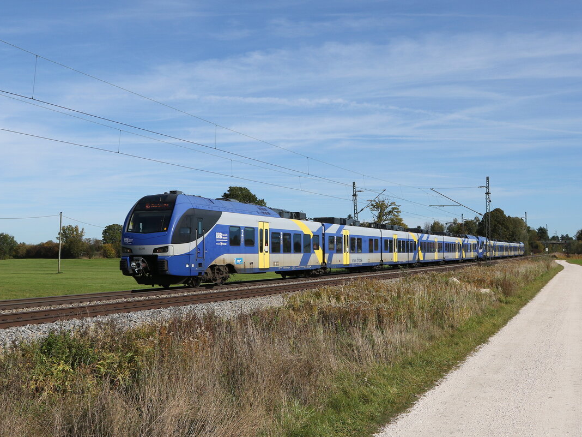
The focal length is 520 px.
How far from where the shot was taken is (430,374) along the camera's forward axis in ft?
27.6

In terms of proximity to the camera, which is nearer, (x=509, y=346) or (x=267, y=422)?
(x=267, y=422)

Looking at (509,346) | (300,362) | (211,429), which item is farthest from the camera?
(509,346)

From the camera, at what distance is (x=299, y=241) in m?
28.3

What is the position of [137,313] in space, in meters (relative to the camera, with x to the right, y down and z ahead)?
(-3.99, 2.49, 13.57)

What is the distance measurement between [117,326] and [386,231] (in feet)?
110

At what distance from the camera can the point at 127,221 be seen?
2048 cm

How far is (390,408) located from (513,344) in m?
5.66

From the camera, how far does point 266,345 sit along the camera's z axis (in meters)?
8.23

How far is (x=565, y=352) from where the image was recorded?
10326mm

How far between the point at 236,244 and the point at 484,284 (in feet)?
35.9

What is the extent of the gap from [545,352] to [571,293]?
16676 mm

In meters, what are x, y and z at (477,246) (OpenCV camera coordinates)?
(25.45, 3.89, 69.95)

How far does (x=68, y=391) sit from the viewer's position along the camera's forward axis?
249 inches

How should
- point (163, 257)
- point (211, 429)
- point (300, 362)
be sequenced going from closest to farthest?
point (211, 429) < point (300, 362) < point (163, 257)

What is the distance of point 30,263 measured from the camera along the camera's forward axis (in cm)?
7784

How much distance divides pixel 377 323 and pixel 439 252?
44.8 meters

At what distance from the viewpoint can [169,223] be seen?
19.4 m

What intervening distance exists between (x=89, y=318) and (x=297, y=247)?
58.0 ft

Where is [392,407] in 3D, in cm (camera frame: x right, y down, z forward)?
(133, 249, 677)

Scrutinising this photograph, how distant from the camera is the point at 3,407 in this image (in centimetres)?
541

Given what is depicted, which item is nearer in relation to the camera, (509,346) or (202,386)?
(202,386)
